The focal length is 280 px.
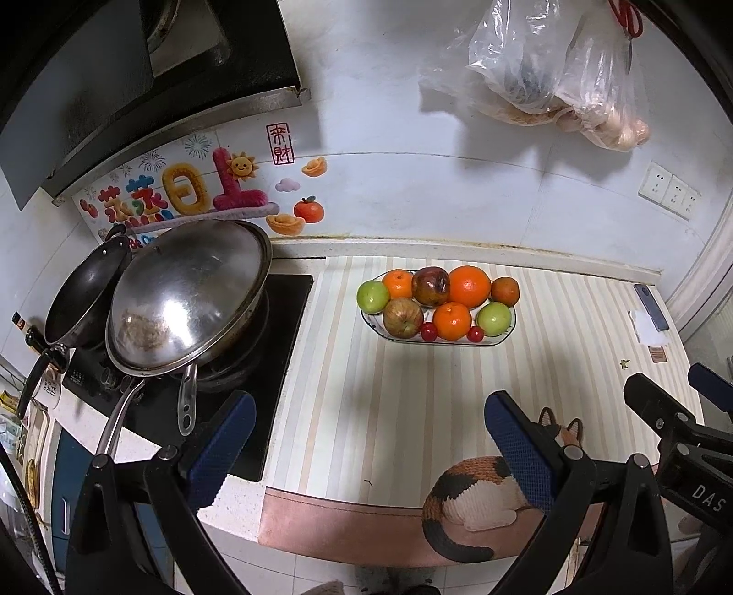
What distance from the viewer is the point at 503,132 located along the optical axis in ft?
1.151

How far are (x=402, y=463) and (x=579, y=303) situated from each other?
49.9 centimetres

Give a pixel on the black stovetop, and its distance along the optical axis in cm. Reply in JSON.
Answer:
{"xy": [280, 362], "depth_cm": 44.5}

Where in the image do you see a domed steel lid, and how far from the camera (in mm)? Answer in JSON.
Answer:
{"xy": [193, 293], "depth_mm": 324}

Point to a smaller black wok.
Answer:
[85,298]

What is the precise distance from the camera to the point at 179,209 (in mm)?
521

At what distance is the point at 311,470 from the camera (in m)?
0.340

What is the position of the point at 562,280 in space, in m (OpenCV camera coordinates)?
(0.448, -0.070, 0.534)

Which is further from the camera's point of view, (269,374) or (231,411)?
(269,374)

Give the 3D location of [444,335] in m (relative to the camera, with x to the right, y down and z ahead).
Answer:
(0.118, 0.039, 0.428)

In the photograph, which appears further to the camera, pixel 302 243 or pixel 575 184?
pixel 302 243

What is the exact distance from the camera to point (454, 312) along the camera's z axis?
0.425 meters

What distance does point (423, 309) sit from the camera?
1.612 ft

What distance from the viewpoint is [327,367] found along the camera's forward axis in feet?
1.448

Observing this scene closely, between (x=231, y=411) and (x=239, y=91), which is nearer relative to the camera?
(x=231, y=411)

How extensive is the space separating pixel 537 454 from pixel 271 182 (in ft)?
1.812

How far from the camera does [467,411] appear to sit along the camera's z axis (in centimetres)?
38.3

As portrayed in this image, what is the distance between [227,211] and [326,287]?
283mm

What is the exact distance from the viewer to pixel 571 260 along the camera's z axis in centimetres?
52.4

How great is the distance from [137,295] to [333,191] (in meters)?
0.379
